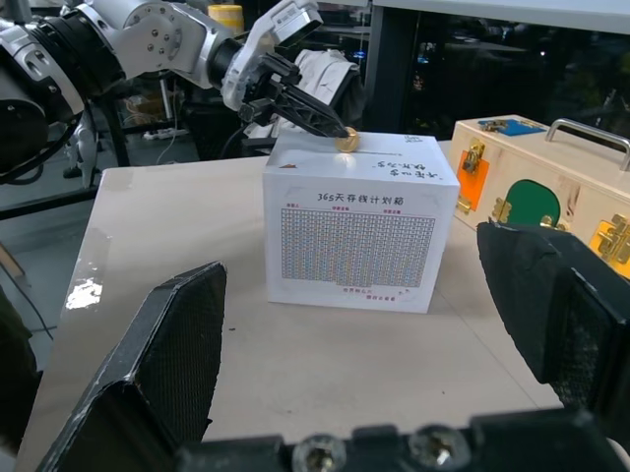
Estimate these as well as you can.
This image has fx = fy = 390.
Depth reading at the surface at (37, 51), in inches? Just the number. 10.9
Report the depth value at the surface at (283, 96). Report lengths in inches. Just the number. 14.0
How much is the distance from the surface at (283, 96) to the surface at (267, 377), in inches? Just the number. 9.8
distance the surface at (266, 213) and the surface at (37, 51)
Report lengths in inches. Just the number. 8.1
